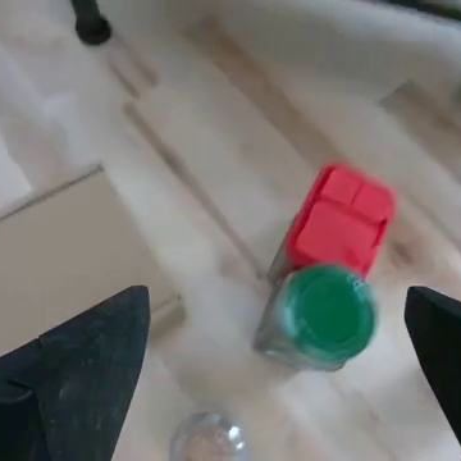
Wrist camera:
Estimate how far the pale jar located at (205, 439) sits to the left or right of the gripper tips.
A: 2.9 centimetres to the left
B: 2.9 centimetres to the right
A
Could you estimate how far the green-lidded jar located at (322, 314) is from the camera?
A: 18.6 centimetres
B: 32.5 centimetres
A
distance left right from fingers to the red boxy container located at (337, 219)?
A: 4.2 centimetres to the right
B: 4.2 centimetres to the left
A
How far must the end effector move forward until its tips are level with the pale jar located at (205, 439)?
A: 6.6 centimetres
B: 4.1 centimetres
C: 1.5 centimetres
D: 2.5 centimetres
A
Determine if the end effector, advanced 6 centimetres along its pointing direction, would still be short of the red boxy container.
A: Yes
B: No
A
If I want the fingers aimed exactly at the green-lidded jar located at (322, 314), how do I shift them without going forward?
A: 2.5 centimetres to the left, 4.3 centimetres down
B: 2.5 centimetres to the left, 4.3 centimetres up
C: 2.5 centimetres to the right, 4.3 centimetres up
D: 2.5 centimetres to the right, 4.3 centimetres down
D
which way in the cam pic up or down so the jaws face the pale jar located at (205, 439)
A: up
B: down
B
